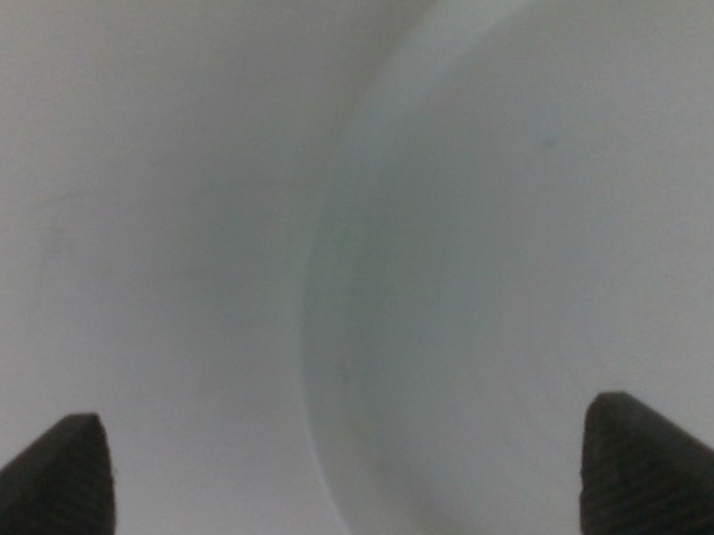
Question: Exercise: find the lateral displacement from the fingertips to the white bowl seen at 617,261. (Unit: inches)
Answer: right 2.6 inches

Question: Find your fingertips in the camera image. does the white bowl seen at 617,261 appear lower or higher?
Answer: higher

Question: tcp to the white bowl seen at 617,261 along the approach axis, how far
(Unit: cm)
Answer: around 8.3 centimetres

